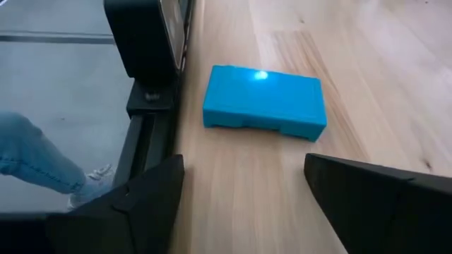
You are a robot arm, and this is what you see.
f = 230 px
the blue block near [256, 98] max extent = 6.1 cm
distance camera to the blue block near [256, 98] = 11.9 cm
